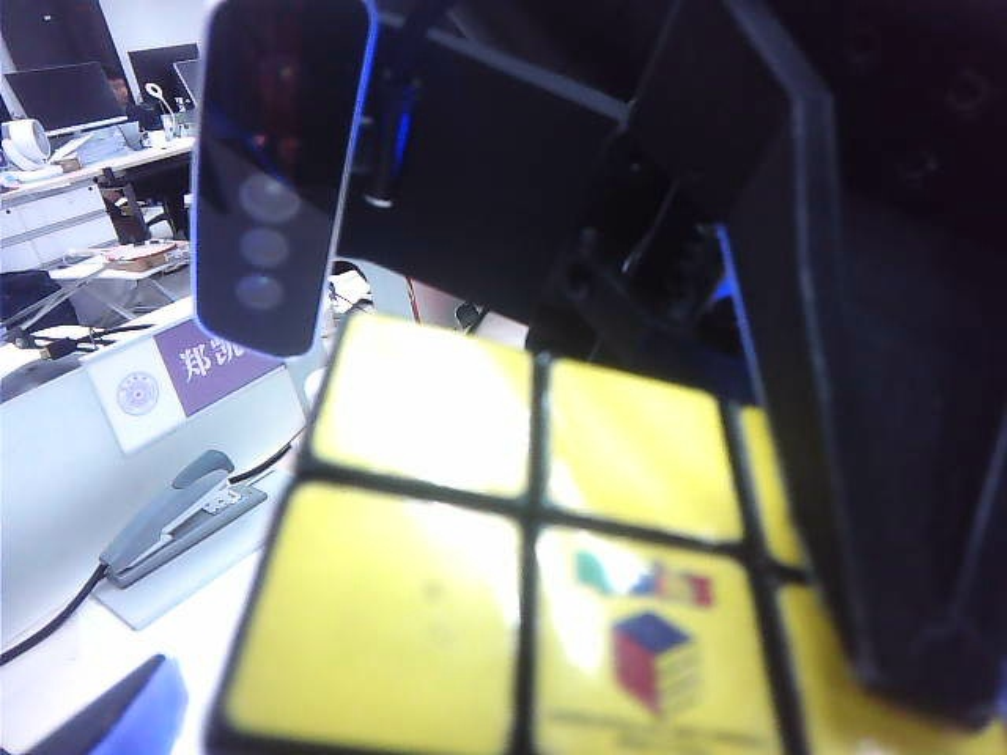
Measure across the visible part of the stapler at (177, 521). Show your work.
True span: about 4.9 cm
Endpoints: (159, 494), (192, 544)
Span in pixels = sqrt((192 - 159)^2 + (544 - 494)^2) = 60 px
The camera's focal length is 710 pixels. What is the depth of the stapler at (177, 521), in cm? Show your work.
Distance = focal length * true span / span in pixels = 710 * 4.9 / 60 = 58.0 cm
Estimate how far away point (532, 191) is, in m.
0.136
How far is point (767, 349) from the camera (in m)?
0.070
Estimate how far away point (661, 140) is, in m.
0.098
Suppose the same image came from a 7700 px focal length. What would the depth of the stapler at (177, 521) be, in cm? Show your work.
Distance = focal length * true span / span in pixels = 7700 * 4.9 / 60 = 628.8 cm
